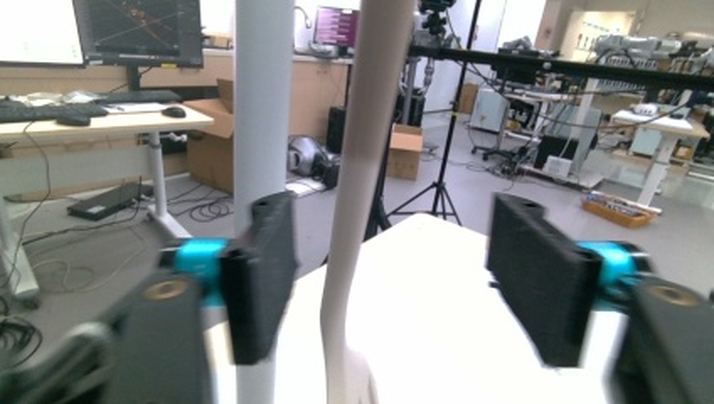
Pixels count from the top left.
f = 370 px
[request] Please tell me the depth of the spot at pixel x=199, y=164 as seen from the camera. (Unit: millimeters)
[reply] 2368 mm.
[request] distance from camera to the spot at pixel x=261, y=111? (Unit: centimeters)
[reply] 12.1 cm.
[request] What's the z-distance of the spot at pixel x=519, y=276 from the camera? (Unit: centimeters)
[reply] 8.9 cm.
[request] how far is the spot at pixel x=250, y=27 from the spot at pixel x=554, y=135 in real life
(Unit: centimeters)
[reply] 371.3 cm.
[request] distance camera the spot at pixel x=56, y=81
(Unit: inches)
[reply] 70.5 in.
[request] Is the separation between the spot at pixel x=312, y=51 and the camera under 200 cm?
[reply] No.
